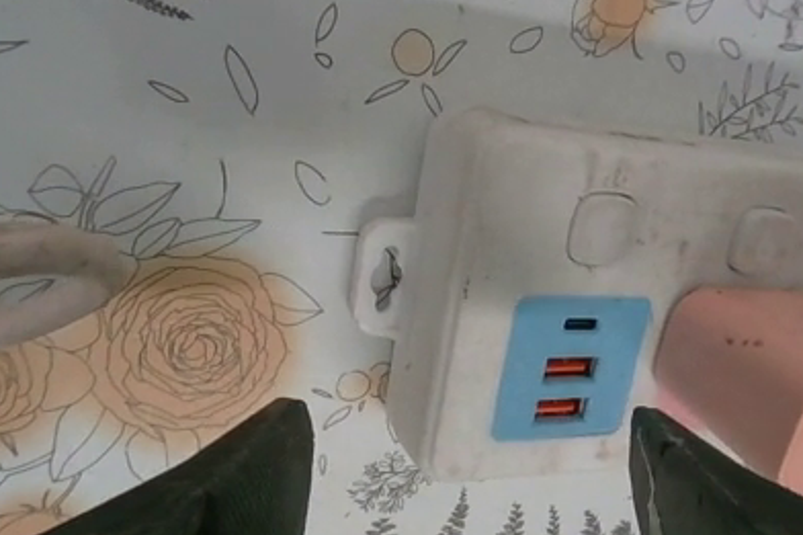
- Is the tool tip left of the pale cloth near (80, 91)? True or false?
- False
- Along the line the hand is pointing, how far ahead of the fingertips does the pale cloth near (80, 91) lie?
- 4.2 centimetres
